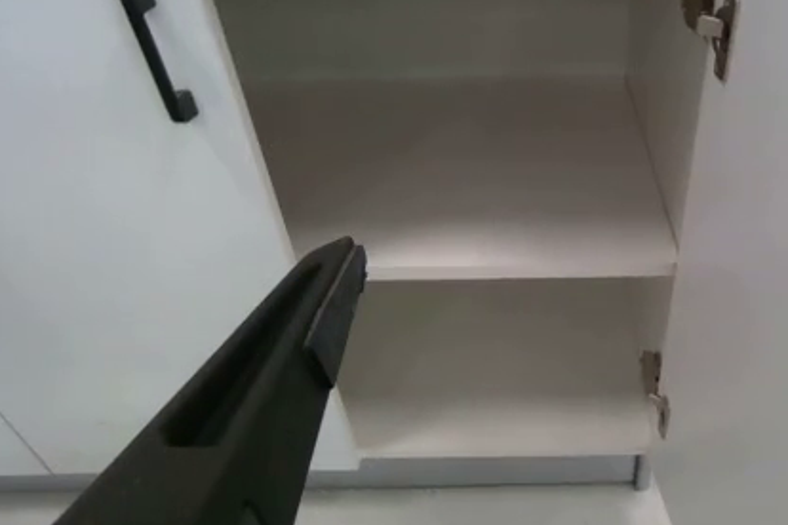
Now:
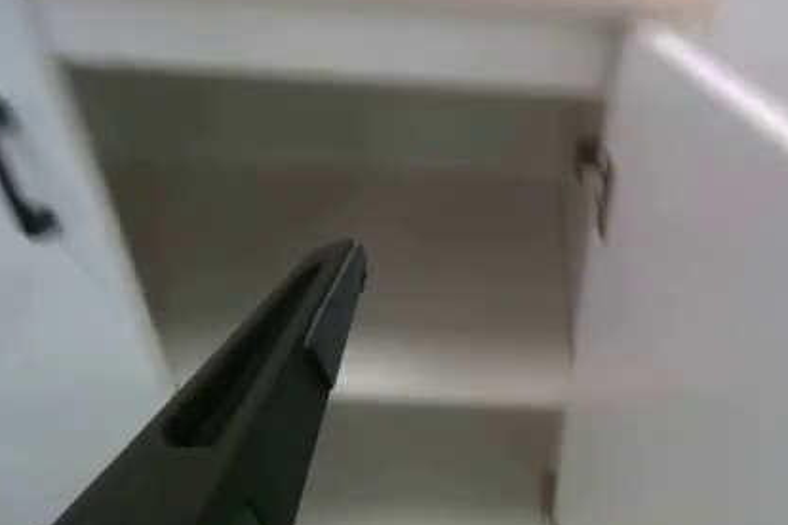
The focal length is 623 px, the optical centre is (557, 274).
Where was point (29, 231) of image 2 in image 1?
[175, 118]
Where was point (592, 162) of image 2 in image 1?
[707, 8]
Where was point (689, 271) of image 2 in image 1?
out of view
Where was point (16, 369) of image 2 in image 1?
[160, 265]
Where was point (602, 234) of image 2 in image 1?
[722, 80]
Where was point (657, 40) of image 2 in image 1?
out of view
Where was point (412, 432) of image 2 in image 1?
[504, 330]
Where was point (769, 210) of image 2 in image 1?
out of view
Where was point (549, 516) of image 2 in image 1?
[654, 387]
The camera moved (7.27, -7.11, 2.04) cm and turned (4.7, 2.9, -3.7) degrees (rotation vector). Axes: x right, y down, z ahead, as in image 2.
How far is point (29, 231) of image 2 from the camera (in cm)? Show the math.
Same point in image 1: (175, 118)
Lens distortion: small
With the camera's turn undone = (175, 118) rotated by (-4.7, -2.9, 3.7) degrees = (148, 142)
Disparity in x = 148 - 29 = 119 px
Pixels from centre = 148 - 557 = -409 px
Depth = (focal length · move right - pixels from centre · move ahead) / disparity = (623 · 7.27 - (-409) · 2.04) / 119 = (4529.21 - (-834.36)) / 119 = 5363.57 / 119 = 45.1 cm
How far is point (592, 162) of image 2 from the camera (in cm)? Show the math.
Same point in image 1: (707, 8)
Lens distortion: small
With the camera's turn undone = (707, 8) rotated by (-4.7, -2.9, 3.7) degrees = (685, 78)
Disparity in x = 685 - 592 = 93 px
Pixels from centre = 685 - 557 = 128 px
Depth = (focal length · move right - pixels from centre · move ahead) / disparity = (623 · 7.27 - 128 · 2.04) / 93 = (4529.21 - 261.12) / 93 = 4268.09 / 93 = 45.9 cm
